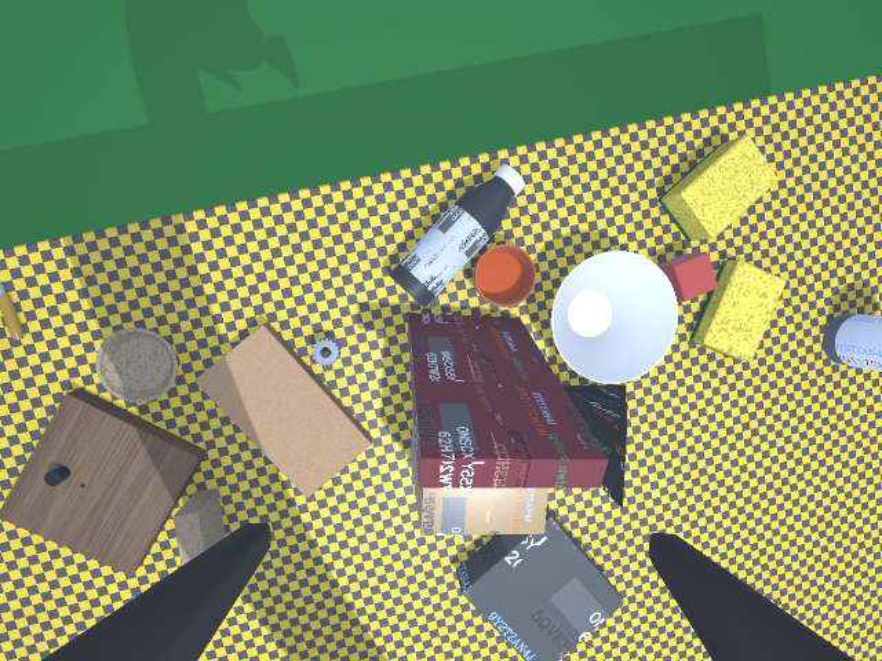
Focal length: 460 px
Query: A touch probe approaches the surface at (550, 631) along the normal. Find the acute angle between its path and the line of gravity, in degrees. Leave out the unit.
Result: 0
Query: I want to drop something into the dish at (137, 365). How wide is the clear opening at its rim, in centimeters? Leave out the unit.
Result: 6.4
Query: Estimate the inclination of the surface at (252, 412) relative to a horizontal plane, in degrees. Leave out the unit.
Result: 0
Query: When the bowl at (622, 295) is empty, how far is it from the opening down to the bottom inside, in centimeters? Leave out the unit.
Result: 5.5
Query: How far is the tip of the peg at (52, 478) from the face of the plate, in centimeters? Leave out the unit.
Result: 1.2
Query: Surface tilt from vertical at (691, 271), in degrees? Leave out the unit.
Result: 90
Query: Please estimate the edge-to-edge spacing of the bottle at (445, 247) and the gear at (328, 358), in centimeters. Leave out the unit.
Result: 8.2
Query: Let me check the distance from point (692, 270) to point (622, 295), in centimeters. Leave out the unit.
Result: 7.0
